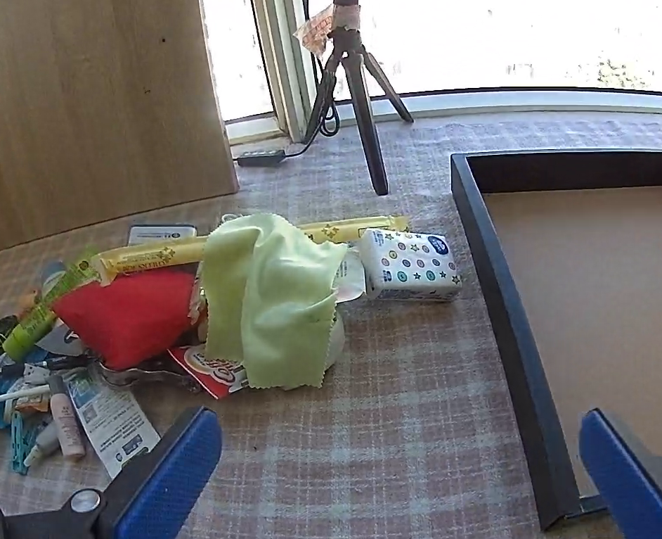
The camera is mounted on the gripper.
**Tell me the distance from the viewpoint to the spot at pixel column 43, row 207. Give it in cm. A rough figure will do. Answer in a sentence.**
From where the picture was taken, the spot at pixel column 43, row 207 is about 54cm away.

**Can you tell me whether the spot at pixel column 248, row 535 or the spot at pixel column 620, row 206 is closer to the camera? Answer in a sentence.**
Comparing the spot at pixel column 248, row 535 with the spot at pixel column 620, row 206, the nearer to the camera is the spot at pixel column 248, row 535.

**closer one? the spot at pixel column 361, row 537 / the spot at pixel column 91, row 34
Answer in a sentence.**
The nearer to the camera, of the spot at pixel column 361, row 537 and the spot at pixel column 91, row 34, is the spot at pixel column 361, row 537.

**I need to know if the spot at pixel column 297, row 350 is closer than 20cm to the camera. Reply YES or NO.**
NO

**Estimate how far the spot at pixel column 43, row 207 lies from the spot at pixel column 361, row 537 in the physical scene. Give it in cm. A rough figure will do. Answer in a sentence.**
The straight-line distance between the spot at pixel column 361, row 537 and the spot at pixel column 43, row 207 is 60cm.

**So how far away from us is the spot at pixel column 554, row 326 in this picture, in cm? A rough figure will do. Answer in a sentence.**
The spot at pixel column 554, row 326 lies at roughly 30cm from the camera.

